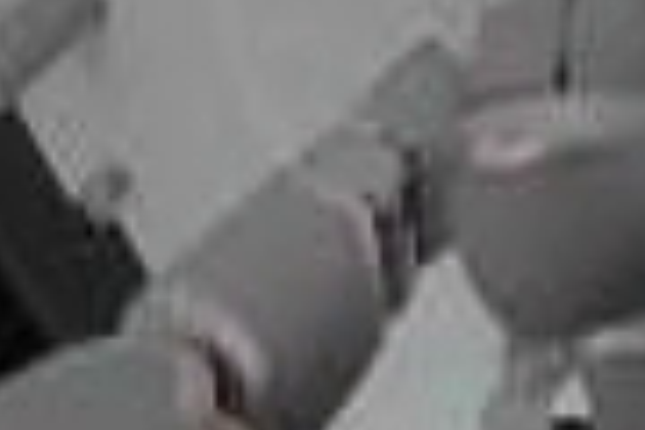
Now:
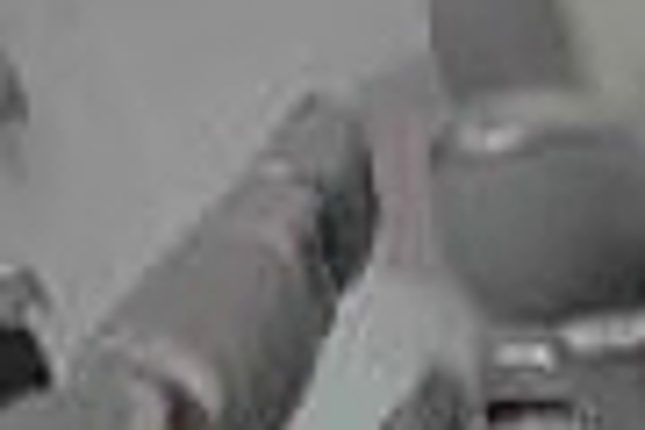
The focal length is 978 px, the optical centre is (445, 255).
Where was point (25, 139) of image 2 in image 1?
[106, 43]
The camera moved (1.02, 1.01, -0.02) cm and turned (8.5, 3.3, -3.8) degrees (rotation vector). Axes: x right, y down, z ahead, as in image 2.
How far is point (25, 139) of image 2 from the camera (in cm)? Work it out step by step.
In image 1: (106, 43)
Lens distortion: too large to triangulate
Estimated depth ~ 25.1 cm
